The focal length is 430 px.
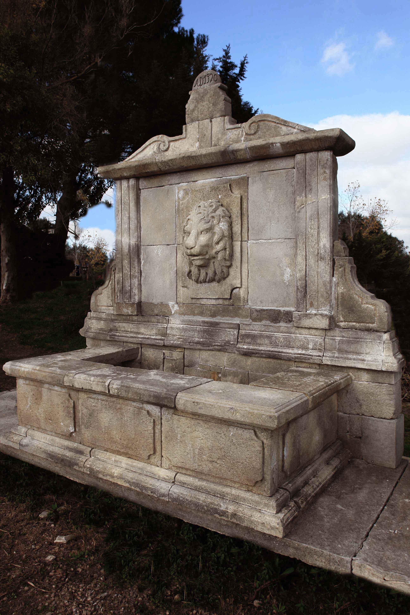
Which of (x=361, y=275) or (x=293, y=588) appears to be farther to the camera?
(x=361, y=275)

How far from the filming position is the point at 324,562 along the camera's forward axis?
2.29 metres

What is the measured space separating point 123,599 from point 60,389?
166 centimetres

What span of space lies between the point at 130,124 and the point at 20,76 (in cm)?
309

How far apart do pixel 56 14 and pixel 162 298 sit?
32.6ft

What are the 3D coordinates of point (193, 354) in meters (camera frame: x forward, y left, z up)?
(4.25, 0.11, -0.46)

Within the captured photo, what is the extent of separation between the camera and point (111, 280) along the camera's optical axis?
16.0 feet

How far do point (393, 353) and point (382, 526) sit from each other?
125 cm

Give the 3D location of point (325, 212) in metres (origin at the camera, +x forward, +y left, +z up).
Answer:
(3.53, -0.99, 0.78)

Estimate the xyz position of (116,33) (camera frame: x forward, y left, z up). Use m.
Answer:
(10.99, 2.28, 7.03)

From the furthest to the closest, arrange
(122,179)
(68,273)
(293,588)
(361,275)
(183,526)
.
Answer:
(68,273), (361,275), (122,179), (183,526), (293,588)

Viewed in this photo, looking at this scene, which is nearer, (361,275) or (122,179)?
(122,179)

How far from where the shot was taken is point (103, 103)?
37.8 feet

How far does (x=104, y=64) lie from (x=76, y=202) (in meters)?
3.79

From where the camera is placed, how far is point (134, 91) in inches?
460

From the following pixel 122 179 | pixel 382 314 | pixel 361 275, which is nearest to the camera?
pixel 382 314

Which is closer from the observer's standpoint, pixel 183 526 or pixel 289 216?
pixel 183 526

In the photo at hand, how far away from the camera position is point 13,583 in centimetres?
241

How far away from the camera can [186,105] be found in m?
4.32

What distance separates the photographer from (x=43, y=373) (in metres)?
3.50

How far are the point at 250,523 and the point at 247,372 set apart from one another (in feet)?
5.38

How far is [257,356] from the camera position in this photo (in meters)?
3.84

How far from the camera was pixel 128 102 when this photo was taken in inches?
458
